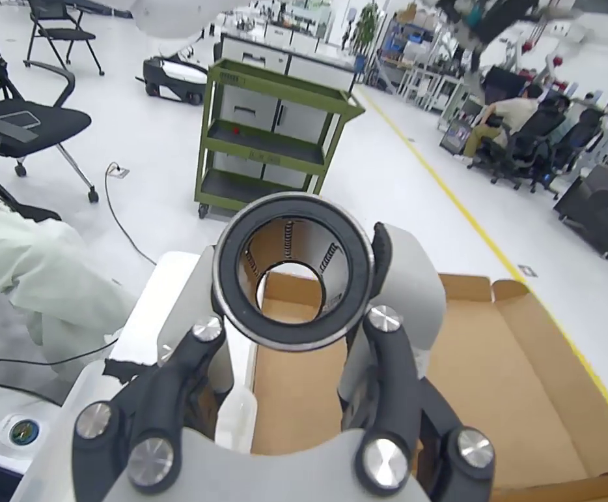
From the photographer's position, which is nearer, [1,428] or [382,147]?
[1,428]

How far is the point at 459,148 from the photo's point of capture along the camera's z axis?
386.5 centimetres

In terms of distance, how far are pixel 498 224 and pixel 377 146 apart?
1.416 m

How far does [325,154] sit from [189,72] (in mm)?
2052

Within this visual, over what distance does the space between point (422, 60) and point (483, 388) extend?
5817 mm

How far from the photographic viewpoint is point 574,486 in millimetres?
270

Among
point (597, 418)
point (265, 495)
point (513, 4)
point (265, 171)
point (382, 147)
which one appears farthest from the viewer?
point (382, 147)

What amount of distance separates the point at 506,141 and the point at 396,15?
2.829m

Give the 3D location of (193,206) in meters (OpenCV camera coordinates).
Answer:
(-0.637, -0.245, 1.727)

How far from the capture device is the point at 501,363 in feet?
1.560

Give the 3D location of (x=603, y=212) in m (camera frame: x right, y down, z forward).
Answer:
(2.583, -0.326, 2.693)

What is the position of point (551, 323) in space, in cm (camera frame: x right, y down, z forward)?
(39.2, 11.6, 50.2)

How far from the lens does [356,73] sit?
157.3cm

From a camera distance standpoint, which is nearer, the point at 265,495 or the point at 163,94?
the point at 265,495

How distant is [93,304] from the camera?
650 mm

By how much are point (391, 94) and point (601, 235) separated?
385.8cm

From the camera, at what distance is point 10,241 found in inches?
20.46

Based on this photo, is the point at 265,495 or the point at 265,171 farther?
the point at 265,171

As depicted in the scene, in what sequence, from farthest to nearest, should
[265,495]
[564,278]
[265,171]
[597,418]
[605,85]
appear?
[605,85]
[564,278]
[265,171]
[597,418]
[265,495]

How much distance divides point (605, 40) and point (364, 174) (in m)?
4.925

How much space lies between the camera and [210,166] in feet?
5.872

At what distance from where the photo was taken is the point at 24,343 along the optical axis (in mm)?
929

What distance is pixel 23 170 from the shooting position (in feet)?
4.939
